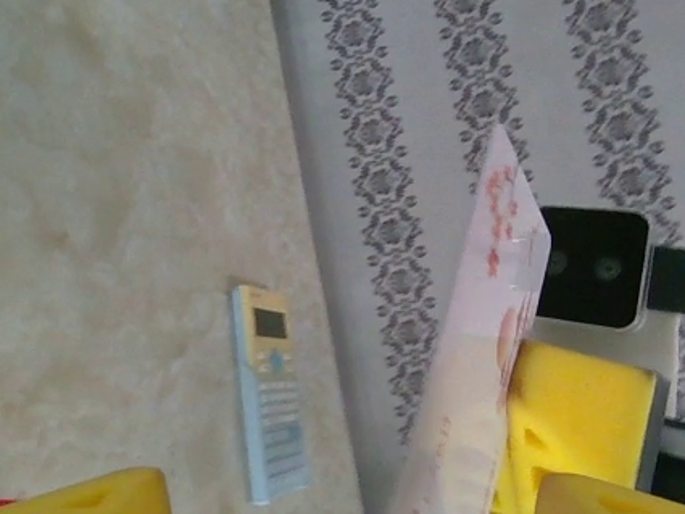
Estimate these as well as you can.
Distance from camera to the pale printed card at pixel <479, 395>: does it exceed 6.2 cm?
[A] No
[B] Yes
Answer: B
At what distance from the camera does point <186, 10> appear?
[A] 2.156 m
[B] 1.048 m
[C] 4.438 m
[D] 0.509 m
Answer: D
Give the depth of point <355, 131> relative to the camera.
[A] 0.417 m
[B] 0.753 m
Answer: B
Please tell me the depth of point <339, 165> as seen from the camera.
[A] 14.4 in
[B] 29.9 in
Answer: B
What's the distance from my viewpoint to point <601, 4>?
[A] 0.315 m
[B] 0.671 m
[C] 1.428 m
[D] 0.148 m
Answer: B
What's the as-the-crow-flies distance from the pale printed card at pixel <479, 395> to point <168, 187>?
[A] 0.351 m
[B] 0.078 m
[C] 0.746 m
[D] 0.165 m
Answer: A
